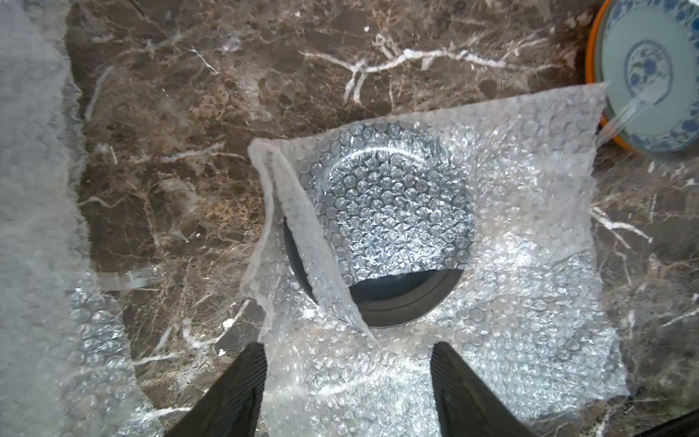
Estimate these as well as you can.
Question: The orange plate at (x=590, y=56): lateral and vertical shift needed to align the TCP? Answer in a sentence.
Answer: Getting the TCP in line with the orange plate at (x=590, y=56) takes 20.3 centimeters to the right and 10.9 centimeters up.

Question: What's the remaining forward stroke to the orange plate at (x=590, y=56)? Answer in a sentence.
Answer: The fingertips would draw level with the orange plate at (x=590, y=56) after a forward move of 17.5 centimeters.

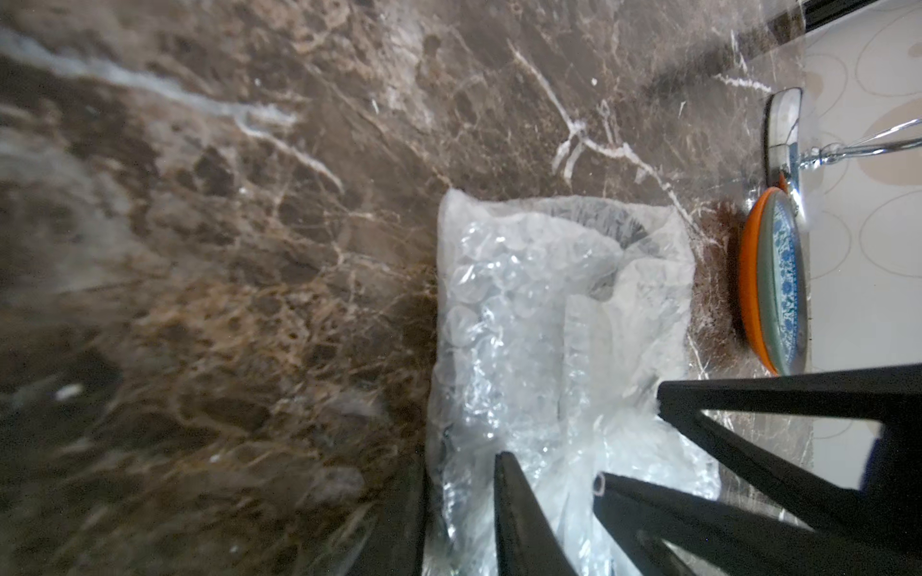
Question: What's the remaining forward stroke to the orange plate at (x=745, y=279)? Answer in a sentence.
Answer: The fingertips would draw level with the orange plate at (x=745, y=279) after a forward move of 15.8 centimeters.

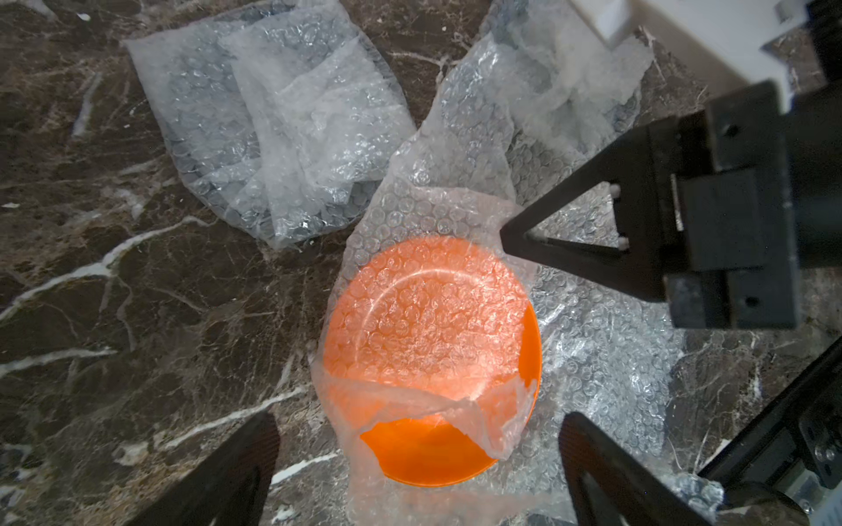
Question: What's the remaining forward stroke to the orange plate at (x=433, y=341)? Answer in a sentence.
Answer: The fingertips would draw level with the orange plate at (x=433, y=341) after a forward move of 9.0 centimeters.

